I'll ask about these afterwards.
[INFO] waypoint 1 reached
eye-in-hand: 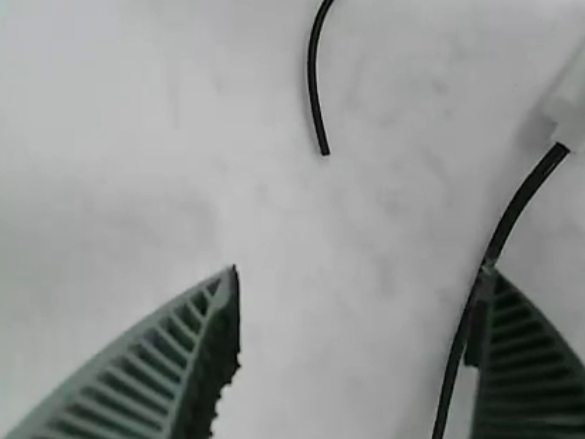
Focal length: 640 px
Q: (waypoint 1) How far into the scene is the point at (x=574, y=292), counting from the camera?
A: 8.7 in.
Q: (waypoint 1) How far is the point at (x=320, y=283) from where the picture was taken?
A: 8.9 in.
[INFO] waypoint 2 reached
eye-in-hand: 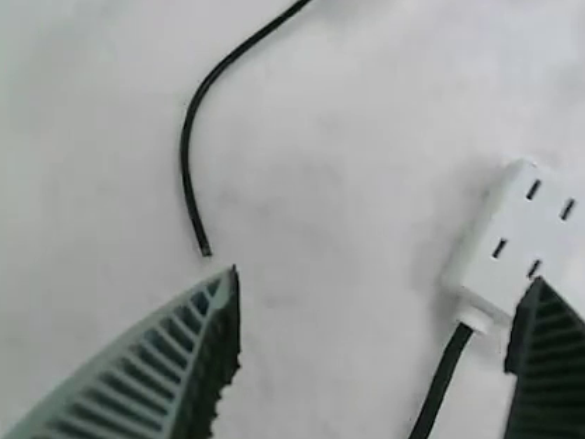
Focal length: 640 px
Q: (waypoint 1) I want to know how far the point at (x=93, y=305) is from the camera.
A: 9.1 in.
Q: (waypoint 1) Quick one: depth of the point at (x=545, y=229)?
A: 8.7 in.
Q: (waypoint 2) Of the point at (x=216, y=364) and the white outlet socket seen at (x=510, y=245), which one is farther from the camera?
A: The white outlet socket seen at (x=510, y=245).
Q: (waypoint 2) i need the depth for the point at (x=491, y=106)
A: 8.3 in.
